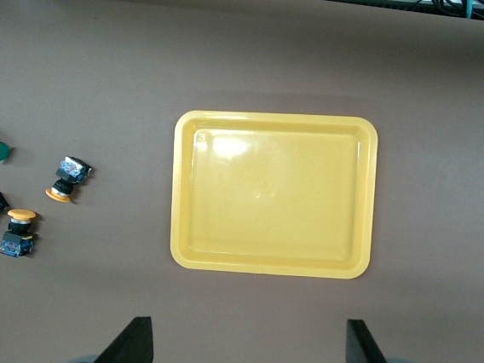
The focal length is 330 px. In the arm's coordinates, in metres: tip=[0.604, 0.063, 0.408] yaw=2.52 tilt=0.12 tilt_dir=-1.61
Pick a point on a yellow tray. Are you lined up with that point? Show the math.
Yellow tray: pixel (273, 189)
Going straight down, the gripper lands at: (282, 236)
Gap right in the picture ~ -0.014 m
Gap up in the picture ~ 0.083 m
Picture right, in the arm's axes = (cos(yaw), sin(yaw)) = (cos(2.52), sin(2.52)) = (-0.813, 0.582)
Picture up, in the arm's axes = (-sin(yaw), cos(yaw)) = (-0.582, -0.813)
Move = gap right * picture right + gap up * picture up = -0.014 * (-0.813, 0.582) + 0.083 * (-0.582, -0.813) = (-0.037, -0.076) m
New position = tip + move = (0.604, 0.063) + (-0.037, -0.076) = (0.567, -0.013) m
Distance to move = sqrt((-0.037)**2 + (-0.076)**2) = 0.085 m
Lined up (within 0.02 m)? 0.085 >= 0.02, so no
